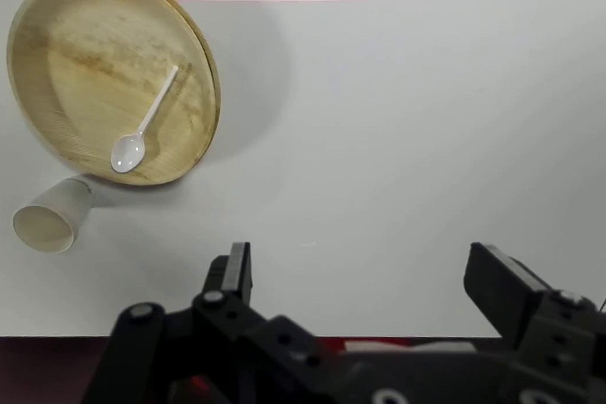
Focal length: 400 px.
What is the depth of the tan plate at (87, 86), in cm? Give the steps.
Real size ≈ 25.2 cm
Opposite edges: (13, 93), (219, 93)
Size in the image = 219 − 13 = 206 px
Distance = focal length × real size / size in the image = 400 × 25.2 / 206 = 48.9 cm
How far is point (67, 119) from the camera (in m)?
0.520
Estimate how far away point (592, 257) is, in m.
0.647
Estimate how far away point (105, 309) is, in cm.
73.3
